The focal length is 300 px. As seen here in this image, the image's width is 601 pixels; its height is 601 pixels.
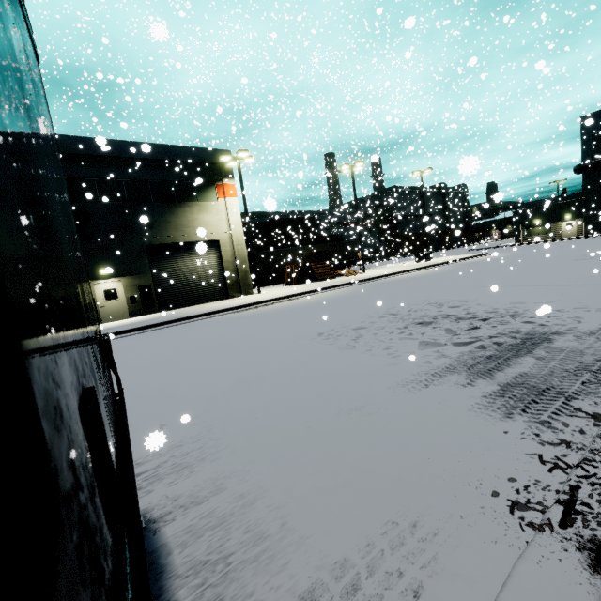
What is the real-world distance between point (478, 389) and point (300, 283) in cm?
2205

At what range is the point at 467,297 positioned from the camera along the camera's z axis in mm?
10898

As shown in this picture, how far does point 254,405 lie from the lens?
4660 mm

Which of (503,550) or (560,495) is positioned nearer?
(503,550)

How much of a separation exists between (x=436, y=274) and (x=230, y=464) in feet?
65.9

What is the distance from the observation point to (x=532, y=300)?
29.5 feet

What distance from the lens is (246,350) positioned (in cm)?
796

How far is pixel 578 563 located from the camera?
1.77 m

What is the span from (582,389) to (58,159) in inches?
232

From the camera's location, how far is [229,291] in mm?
23016

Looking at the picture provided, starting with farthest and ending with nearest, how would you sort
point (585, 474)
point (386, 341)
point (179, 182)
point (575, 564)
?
1. point (179, 182)
2. point (386, 341)
3. point (585, 474)
4. point (575, 564)

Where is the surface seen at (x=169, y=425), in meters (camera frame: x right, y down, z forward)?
(-1.91, 1.83, 4.39)

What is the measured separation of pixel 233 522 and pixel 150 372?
5624mm

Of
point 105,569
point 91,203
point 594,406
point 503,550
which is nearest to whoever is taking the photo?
point 105,569

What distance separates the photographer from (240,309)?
1642cm

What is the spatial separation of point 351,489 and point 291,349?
4.82 metres

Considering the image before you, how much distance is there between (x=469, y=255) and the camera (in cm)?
3209

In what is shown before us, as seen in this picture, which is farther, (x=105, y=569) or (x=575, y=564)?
(x=575, y=564)

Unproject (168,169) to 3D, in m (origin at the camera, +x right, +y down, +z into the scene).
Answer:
(-8.96, -8.90, 20.41)

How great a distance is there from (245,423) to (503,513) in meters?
2.95

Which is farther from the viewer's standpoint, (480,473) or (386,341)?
(386,341)

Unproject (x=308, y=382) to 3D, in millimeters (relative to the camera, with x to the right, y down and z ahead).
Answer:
(139, 1426, 5215)

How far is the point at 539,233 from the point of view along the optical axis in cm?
4403
